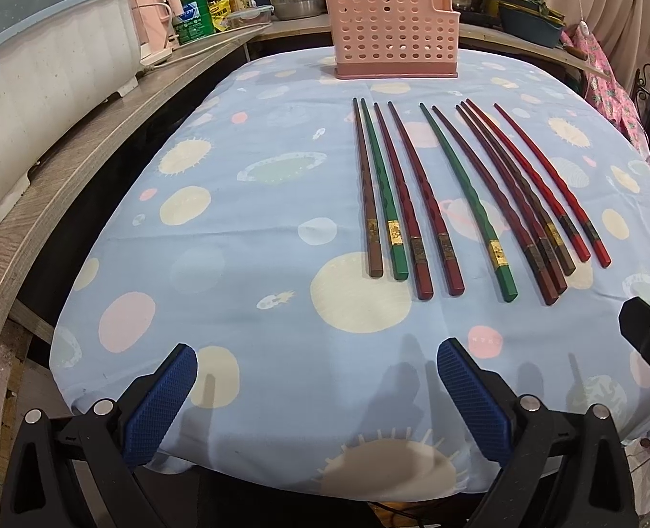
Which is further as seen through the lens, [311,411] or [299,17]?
[299,17]

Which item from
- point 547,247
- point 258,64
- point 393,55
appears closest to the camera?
point 547,247

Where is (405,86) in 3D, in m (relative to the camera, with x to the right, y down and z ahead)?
(0.104, -0.223, 0.316)

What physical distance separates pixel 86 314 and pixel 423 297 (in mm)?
230

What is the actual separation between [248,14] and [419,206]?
87.6cm

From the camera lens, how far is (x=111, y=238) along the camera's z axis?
0.695 ft

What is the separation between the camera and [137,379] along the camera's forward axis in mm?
78

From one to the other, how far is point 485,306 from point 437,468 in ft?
0.283

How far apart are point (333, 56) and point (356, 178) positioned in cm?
38.3

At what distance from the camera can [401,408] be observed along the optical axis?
118 millimetres

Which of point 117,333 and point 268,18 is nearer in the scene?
point 117,333

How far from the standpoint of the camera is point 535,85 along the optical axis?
33.2 centimetres

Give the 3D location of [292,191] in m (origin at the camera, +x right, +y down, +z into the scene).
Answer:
(-0.024, -0.053, 0.213)

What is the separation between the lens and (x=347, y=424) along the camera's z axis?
11.7cm

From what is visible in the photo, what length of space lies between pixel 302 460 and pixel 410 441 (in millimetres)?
48

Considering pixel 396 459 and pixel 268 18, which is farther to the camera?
pixel 268 18

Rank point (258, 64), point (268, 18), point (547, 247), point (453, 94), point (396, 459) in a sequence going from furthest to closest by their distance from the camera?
point (268, 18) → point (258, 64) → point (453, 94) → point (547, 247) → point (396, 459)

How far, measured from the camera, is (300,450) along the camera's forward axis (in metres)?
0.112

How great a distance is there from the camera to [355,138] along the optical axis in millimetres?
249

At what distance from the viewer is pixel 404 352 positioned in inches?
5.28

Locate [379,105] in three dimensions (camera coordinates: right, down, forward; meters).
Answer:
(0.061, -0.172, 0.286)

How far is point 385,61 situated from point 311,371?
1.288 feet

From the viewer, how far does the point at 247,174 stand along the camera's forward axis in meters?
0.235
